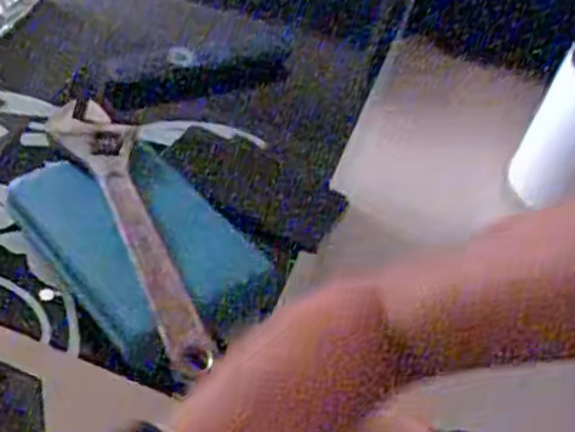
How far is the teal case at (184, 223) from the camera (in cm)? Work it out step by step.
Edge pixels: (12, 180), (149, 350)
True size ≈ 17.0 cm
Size in pixels = √((149 - 12)² + (350 - 180)²) = 218 px
Focal length ≈ 790 px
Distance from the camera = focal length × true size / size in pixels = 790 × 17.0 / 218 = 61.6 cm
